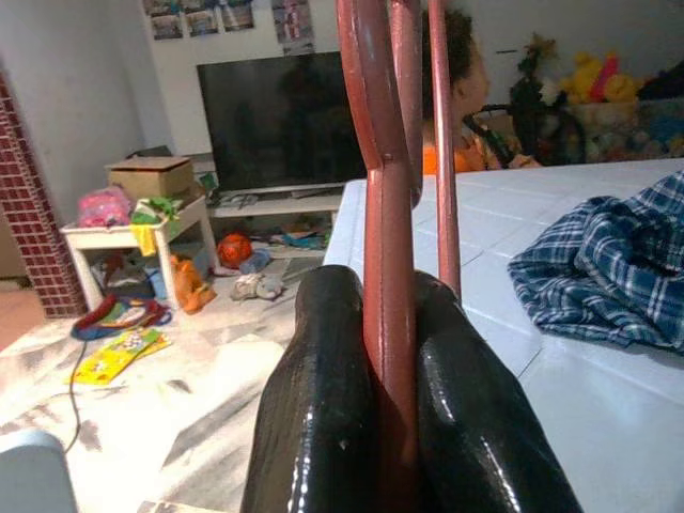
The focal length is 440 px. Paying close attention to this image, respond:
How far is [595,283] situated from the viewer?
294mm

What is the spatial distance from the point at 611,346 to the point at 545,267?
87 mm

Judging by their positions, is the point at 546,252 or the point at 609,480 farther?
the point at 546,252

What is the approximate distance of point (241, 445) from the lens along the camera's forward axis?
1.15m

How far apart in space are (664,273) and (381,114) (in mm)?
294

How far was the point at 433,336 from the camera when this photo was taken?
68 mm

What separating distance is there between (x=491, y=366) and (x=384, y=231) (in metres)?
0.03

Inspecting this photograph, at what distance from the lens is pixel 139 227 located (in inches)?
68.66

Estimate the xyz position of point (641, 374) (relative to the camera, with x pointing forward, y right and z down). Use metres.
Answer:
(0.259, 0.177, 0.072)

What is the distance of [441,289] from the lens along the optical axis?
0.08 m

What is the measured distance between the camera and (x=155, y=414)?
4.286 feet

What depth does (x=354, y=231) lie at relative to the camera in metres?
0.57

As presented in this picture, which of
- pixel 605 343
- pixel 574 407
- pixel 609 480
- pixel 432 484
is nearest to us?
pixel 432 484

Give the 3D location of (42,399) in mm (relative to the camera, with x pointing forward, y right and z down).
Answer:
(1413, -988, 470)

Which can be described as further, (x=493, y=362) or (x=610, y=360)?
(x=610, y=360)

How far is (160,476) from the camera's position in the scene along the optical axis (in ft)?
3.62

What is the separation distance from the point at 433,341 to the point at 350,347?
0.01 m

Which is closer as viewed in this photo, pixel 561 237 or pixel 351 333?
pixel 351 333

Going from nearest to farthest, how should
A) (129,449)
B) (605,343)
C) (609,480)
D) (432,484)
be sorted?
(432,484), (609,480), (605,343), (129,449)

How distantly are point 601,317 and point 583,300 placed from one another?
15 millimetres

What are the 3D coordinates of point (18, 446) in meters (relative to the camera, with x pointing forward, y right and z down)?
(0.390, -0.293, 0.172)

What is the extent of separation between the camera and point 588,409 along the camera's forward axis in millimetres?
235

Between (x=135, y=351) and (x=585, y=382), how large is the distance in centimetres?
167.3
